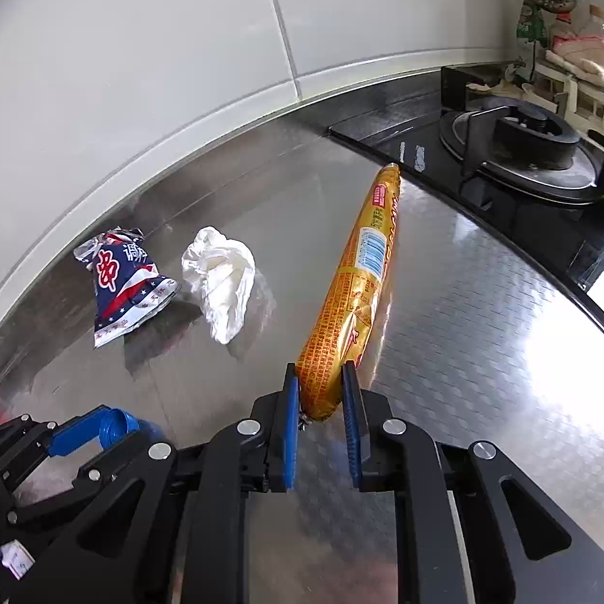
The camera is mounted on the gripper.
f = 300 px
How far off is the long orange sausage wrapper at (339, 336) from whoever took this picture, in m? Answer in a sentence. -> Along the camera's viewing axis, the long orange sausage wrapper at (339, 336) is 0.123 m out.
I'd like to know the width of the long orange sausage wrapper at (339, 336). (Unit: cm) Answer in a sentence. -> The span of the long orange sausage wrapper at (339, 336) from edge to edge is 2.5 cm.
